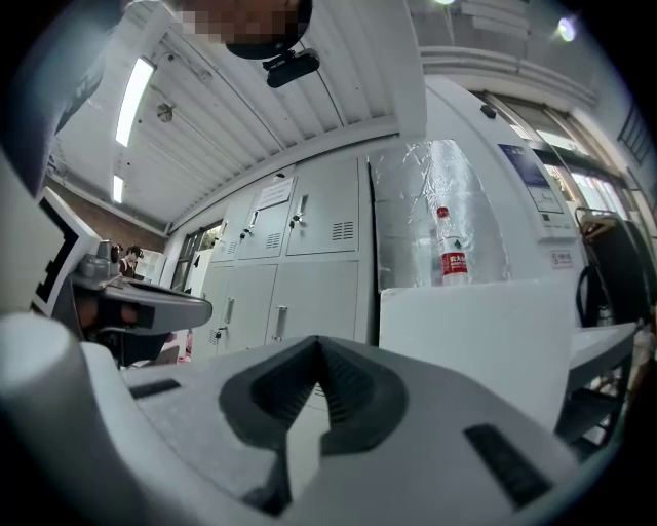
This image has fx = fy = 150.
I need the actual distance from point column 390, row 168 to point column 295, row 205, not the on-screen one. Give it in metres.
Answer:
about 0.387 m
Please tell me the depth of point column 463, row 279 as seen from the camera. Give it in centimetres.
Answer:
about 28.0 cm
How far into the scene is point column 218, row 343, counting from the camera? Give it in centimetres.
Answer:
about 56.2 cm
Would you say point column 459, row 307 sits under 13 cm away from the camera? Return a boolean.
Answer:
false
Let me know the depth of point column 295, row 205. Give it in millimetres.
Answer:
about 608 mm
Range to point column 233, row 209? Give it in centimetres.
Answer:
about 87.2 cm
